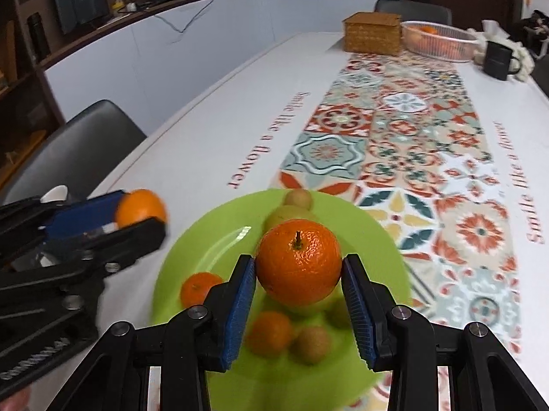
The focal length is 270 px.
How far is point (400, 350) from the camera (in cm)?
6.4
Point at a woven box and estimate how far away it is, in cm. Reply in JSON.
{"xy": [375, 33], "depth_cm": 63.1}
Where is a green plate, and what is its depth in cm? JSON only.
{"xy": [259, 392], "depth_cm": 15.0}
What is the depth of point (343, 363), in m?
0.162
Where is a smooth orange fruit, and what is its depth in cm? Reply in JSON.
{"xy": [298, 256], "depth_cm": 11.2}
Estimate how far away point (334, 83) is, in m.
0.529
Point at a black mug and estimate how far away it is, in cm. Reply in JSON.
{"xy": [499, 57], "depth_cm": 50.4}
